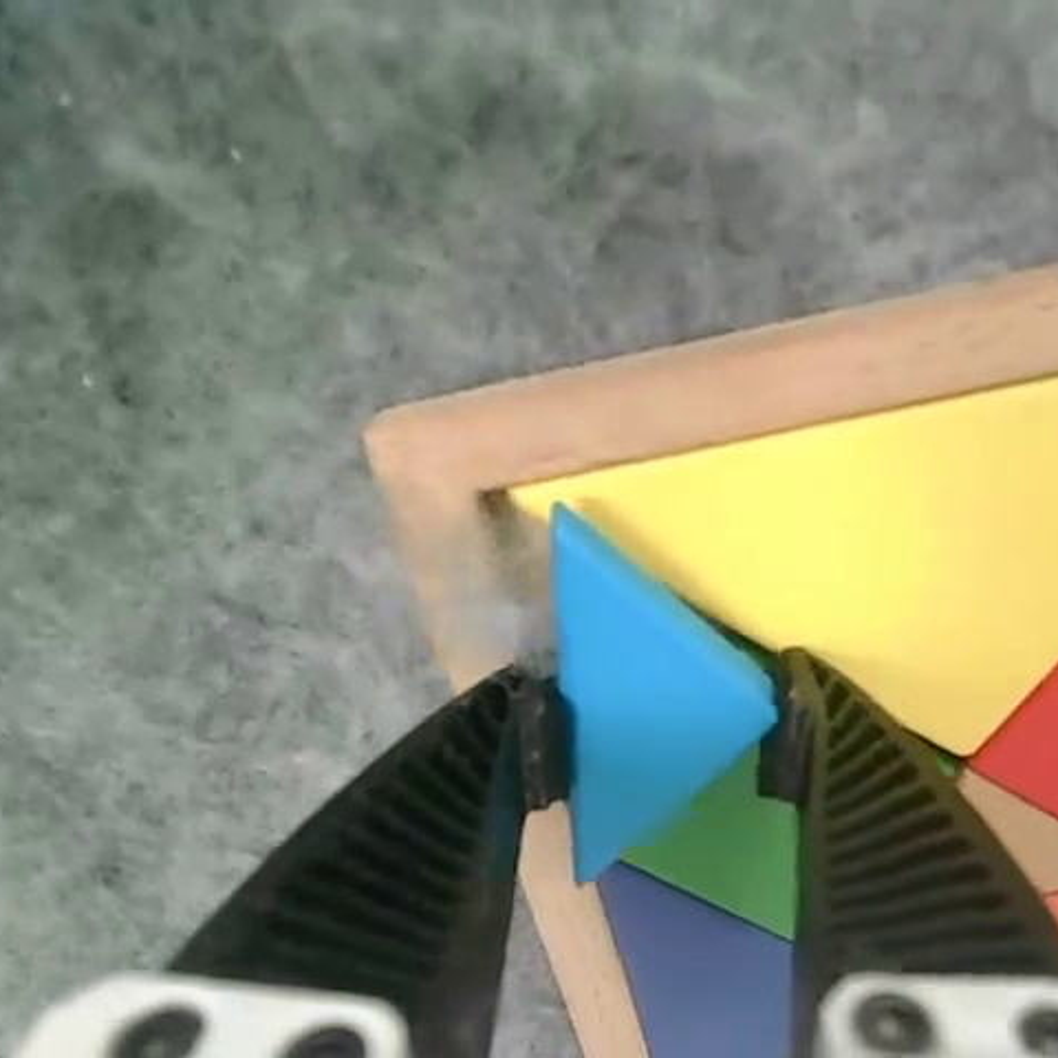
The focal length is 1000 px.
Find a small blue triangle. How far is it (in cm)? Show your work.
Pixel: (666, 699)
Edges: (563, 694), (767, 675)
Apparent size = √((767 − 563)² + (694 − 675)²) = 205 px
Real size ≈ 2.3 cm
Depth = focal length × real size ÷ apparent size = 1000 × 2.3 ÷ 205 = 11.2 cm
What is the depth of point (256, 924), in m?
0.083
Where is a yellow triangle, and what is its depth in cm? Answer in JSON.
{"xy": [935, 545], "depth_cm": 12.0}
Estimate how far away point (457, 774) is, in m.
0.102
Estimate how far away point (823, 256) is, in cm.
11.7
